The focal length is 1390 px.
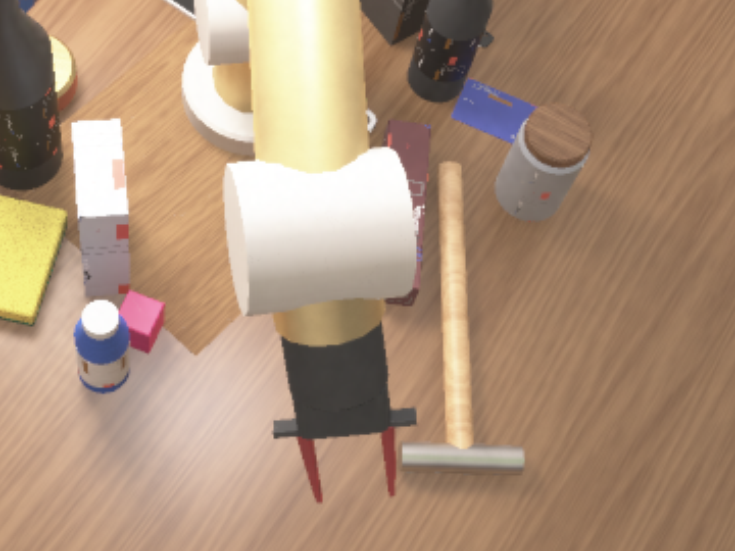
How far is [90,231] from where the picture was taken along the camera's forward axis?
3.813 feet

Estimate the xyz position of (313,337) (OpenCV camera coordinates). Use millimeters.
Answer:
(-38, 43, 977)

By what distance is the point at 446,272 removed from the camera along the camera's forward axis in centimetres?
132.4

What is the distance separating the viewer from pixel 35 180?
1309mm

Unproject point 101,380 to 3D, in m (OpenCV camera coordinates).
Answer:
(-0.233, 0.091, 1.220)

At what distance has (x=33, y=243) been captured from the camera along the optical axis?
127.2 centimetres

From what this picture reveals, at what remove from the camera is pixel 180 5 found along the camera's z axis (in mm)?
1421

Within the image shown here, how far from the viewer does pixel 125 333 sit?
1178mm

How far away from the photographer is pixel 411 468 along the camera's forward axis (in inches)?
48.96

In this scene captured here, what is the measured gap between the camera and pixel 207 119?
52.75 inches

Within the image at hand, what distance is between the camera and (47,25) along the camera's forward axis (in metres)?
1.40
